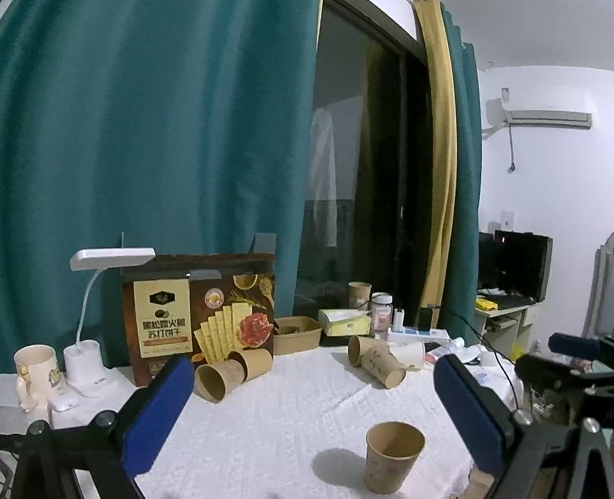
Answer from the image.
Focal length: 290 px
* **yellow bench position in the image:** Not in view.
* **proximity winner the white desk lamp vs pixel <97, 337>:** white desk lamp
